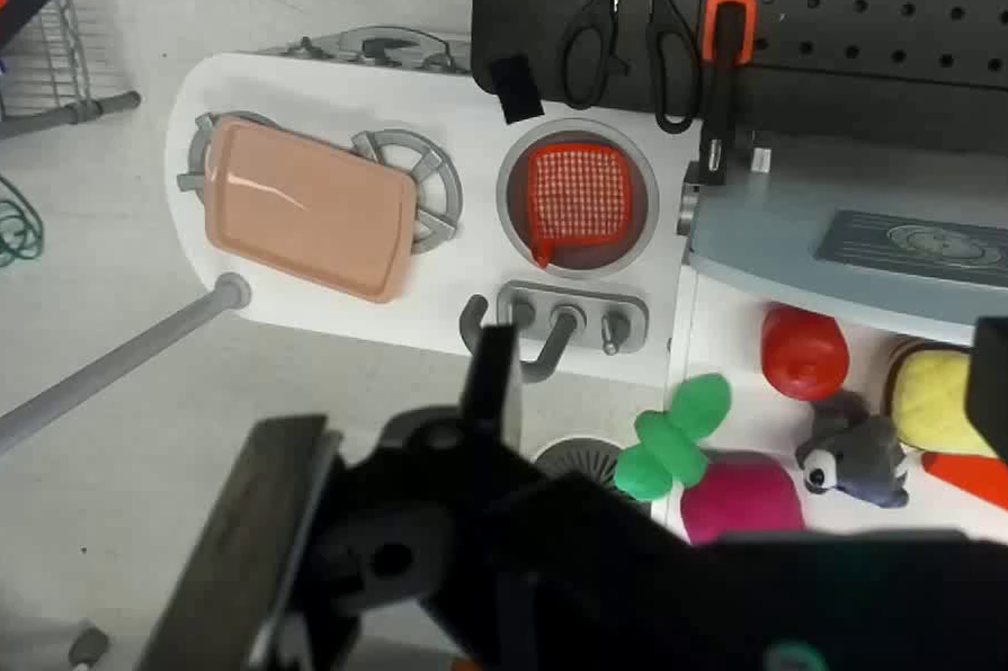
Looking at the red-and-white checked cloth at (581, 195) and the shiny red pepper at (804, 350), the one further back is the red-and-white checked cloth.
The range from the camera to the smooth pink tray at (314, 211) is 85.3 cm.
